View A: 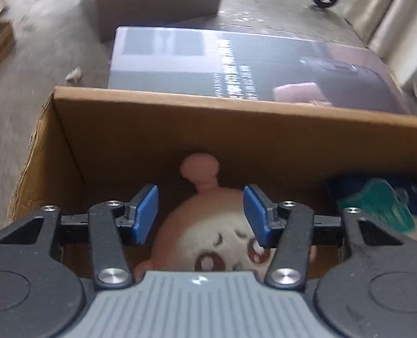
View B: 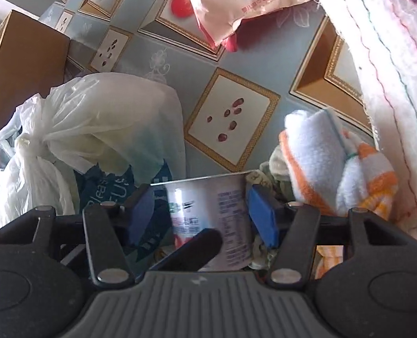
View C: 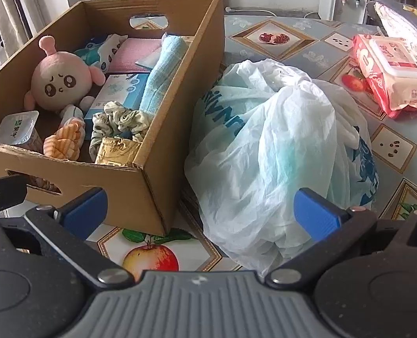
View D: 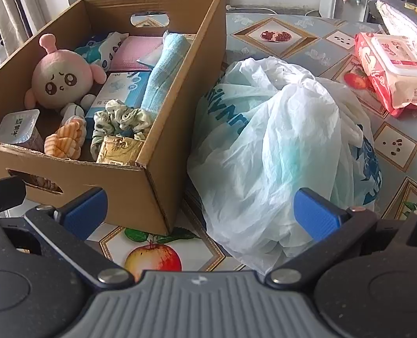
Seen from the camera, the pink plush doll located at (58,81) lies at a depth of 14.1 inches.
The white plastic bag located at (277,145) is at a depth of 8.8 inches.
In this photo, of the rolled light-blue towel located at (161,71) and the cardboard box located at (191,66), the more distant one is the rolled light-blue towel.
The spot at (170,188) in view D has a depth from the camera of 10.2 inches.
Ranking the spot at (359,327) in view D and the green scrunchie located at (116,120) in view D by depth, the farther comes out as the green scrunchie located at (116,120) in view D.
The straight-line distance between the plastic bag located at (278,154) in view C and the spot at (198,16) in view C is 14.0 inches.
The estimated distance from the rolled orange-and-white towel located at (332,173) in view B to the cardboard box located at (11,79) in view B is 15.8 inches.
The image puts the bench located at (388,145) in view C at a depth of 14.0 inches.
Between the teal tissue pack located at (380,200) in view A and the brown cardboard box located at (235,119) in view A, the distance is 7.4 inches.
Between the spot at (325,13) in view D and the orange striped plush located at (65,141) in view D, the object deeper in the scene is the spot at (325,13) in view D.
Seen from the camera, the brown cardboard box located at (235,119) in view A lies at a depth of 8.0 inches.
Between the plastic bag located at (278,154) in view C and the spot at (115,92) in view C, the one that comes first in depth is the plastic bag located at (278,154) in view C.
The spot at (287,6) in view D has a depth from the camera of 66.6 inches.
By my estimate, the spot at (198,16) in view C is 18.2 inches from the camera.
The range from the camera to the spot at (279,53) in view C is 20.7 inches.
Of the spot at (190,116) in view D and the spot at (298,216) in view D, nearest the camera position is the spot at (298,216) in view D.
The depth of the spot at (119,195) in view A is 10.9 inches.
